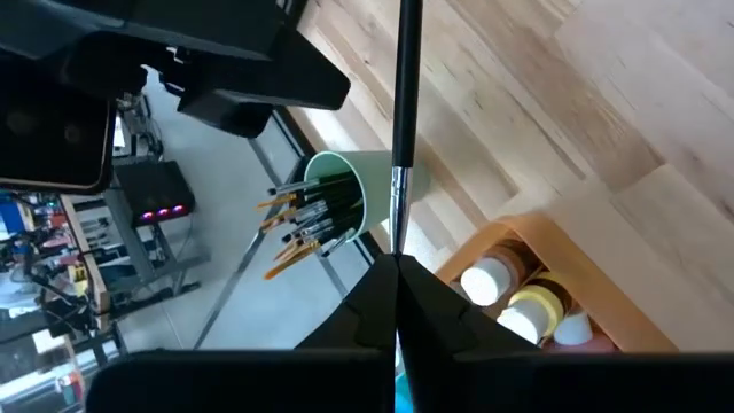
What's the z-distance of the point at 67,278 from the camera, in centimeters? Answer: 282.3
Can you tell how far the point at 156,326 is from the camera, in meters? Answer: 3.415
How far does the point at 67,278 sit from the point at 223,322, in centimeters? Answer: 127.2
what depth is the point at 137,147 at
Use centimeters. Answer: 330.0
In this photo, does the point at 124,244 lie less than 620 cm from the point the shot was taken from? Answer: yep
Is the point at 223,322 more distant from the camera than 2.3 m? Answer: yep
